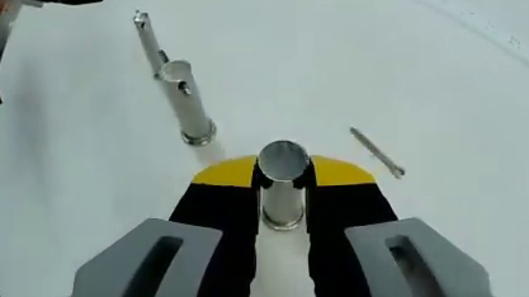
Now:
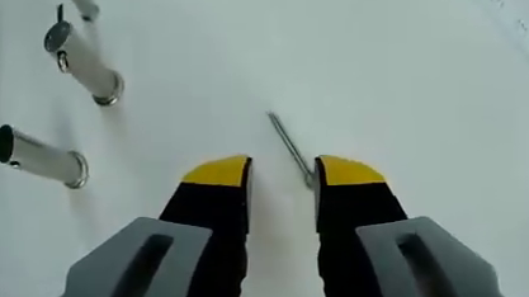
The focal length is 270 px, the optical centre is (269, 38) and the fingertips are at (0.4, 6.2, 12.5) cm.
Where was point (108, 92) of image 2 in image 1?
[204, 132]
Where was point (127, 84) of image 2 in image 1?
[217, 129]
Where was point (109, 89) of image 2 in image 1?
[206, 130]
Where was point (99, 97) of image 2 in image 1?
[192, 136]
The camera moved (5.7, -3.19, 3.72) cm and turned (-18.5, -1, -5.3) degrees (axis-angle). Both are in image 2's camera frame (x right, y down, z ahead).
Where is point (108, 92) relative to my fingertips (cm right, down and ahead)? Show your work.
In image 1: (204, 132)
Lens distortion: too large to triangulate
Estimated depth ≈ 14.6 cm
Right of the camera ≈ -10.2 cm
Down from the camera ≈ 3.4 cm
From the fingertips = (right, down, depth) − fingertips = (-10.2, 3.4, 14.6) − (0.4, 6.2, 12.5) = (-10.6, -2.8, 2.1) cm
Would the fingertips close on that exact spot? no
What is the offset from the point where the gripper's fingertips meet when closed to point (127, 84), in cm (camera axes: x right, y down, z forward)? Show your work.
In image 1: (217, 129)
Lens distortion: too large to triangulate
Estimated depth ≈ 16.1 cm
Right of the camera ≈ -9.5 cm
Down from the camera ≈ 3.1 cm
From the fingertips = (right, down, depth) − fingertips = (-9.5, 3.1, 16.1) − (0.4, 6.2, 12.5) = (-9.9, -3.1, 3.6) cm
Would the fingertips close on that exact spot? no
